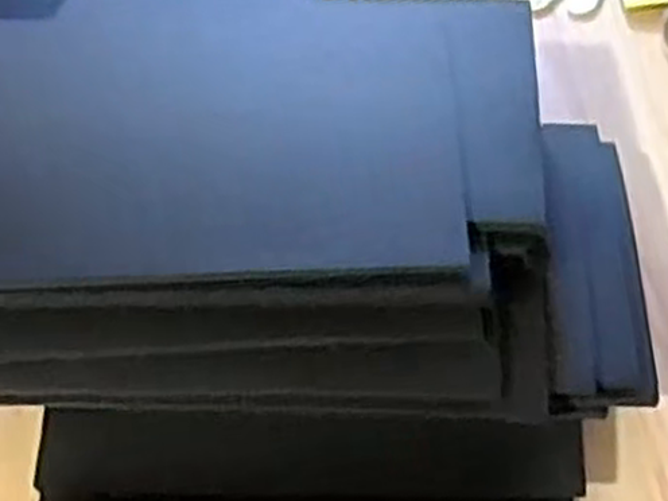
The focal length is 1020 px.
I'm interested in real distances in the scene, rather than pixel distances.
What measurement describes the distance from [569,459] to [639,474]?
0.236 feet

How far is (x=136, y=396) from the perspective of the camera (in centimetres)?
56.4

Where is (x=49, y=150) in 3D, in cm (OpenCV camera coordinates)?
(-15.4, -5.3, 57.9)

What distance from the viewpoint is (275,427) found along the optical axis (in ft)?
1.84

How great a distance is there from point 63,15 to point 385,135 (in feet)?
0.75

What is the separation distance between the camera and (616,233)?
23.85 inches

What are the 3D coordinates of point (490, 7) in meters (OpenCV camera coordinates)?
(0.100, -0.153, 0.658)

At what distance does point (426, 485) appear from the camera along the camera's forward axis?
55.5cm

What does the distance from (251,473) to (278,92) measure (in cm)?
22.3

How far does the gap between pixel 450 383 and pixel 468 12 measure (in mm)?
246

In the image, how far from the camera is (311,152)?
584mm

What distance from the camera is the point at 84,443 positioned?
56.5cm

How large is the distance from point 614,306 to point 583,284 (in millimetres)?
21

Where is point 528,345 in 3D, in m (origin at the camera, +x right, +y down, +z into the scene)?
(0.106, 0.051, 0.545)

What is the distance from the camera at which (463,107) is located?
22.59 inches

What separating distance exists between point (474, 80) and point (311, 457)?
23.4 cm

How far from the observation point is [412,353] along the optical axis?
21.29 inches

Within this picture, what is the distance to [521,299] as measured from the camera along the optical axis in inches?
22.02
